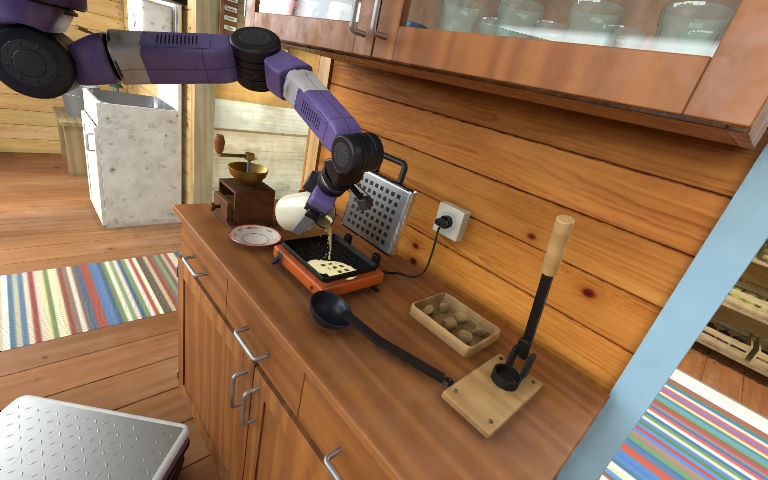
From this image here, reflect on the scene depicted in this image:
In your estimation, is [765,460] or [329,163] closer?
[329,163]

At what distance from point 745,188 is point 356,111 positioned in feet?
3.257

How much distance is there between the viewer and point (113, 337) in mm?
1602

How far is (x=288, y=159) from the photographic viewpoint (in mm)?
2873

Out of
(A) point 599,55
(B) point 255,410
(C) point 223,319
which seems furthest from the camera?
(C) point 223,319

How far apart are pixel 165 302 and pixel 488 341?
68.76 inches

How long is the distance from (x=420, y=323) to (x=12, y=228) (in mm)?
2687

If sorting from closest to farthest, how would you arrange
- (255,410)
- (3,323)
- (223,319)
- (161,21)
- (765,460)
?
(255,410)
(223,319)
(3,323)
(765,460)
(161,21)

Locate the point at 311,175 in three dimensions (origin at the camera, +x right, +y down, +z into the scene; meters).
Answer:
(-0.150, -0.134, 0.752)

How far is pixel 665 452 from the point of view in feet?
5.583

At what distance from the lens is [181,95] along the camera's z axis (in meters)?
2.363

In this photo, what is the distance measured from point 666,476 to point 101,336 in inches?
99.96

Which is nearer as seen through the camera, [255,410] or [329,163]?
[329,163]

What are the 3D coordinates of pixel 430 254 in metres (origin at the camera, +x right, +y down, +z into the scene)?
(0.126, 0.039, 0.986)

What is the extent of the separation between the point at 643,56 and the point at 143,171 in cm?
276.2

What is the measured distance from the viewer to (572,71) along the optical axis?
0.438 meters

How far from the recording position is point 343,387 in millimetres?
603

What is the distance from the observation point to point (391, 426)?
555 millimetres

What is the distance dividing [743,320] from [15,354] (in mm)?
4344

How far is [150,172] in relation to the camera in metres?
2.435

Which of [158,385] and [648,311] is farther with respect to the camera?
[158,385]

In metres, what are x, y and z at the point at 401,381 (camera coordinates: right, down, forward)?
(0.031, 0.251, 0.644)

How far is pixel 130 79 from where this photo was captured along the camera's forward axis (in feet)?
2.345
